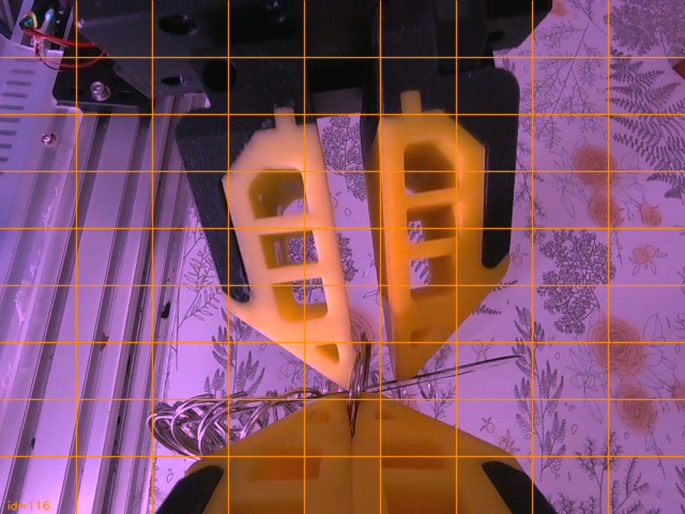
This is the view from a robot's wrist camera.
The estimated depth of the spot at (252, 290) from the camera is 8.9 cm.
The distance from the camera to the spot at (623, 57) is 38.8 cm.
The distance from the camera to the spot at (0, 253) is 27.1 cm.
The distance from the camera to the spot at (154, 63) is 8.6 cm.
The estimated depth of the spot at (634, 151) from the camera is 35.4 cm.
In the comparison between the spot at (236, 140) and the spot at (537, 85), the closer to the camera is the spot at (236, 140).
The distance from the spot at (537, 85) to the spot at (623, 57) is 10.1 cm.
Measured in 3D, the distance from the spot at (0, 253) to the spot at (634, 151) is 48.9 cm.
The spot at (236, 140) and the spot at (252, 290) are 3.1 cm apart.
